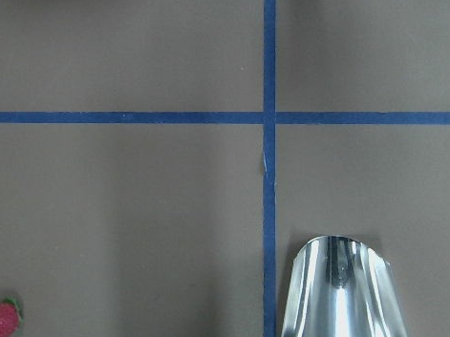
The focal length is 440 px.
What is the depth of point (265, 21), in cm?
37.0
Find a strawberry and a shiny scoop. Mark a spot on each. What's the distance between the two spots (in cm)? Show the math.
Strawberry: at (0, 318), depth ≈ 36.0 cm
Shiny scoop: at (342, 296), depth ≈ 33.5 cm
Difference in the image plane ≈ 27.2 cm
Depth difference = 36.0 − 33.5 = 2.5 cm
Total distance = √(difference in the image plane² + depth difference²) = √(27.2² + 2.5²) = 27.3 cm
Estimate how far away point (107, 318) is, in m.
0.371
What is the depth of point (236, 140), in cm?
36.7
